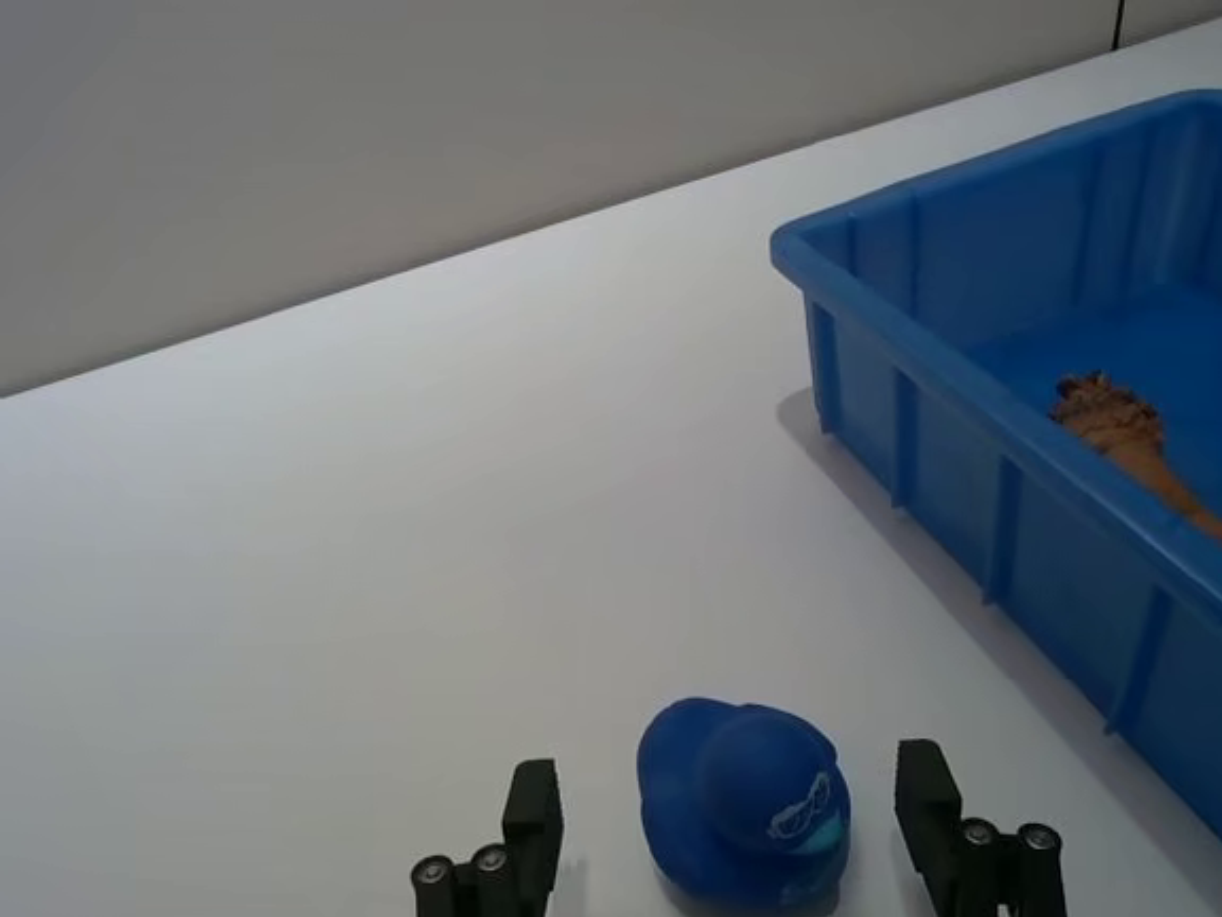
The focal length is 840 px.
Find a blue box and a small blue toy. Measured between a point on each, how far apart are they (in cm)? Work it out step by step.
Blue box: at (1167, 243), depth ≈ 31.0 cm
Small blue toy: at (743, 784), depth ≈ 16.8 cm
Difference across the image ≈ 22.8 cm
Depth difference = 31.0 − 16.8 = 14.2 cm
Total distance = √(difference across the image² + depth difference²) = √(22.8² + 14.2²) = 26.9 cm
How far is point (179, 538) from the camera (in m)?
0.291
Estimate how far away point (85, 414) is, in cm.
36.1
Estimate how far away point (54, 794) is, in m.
0.219
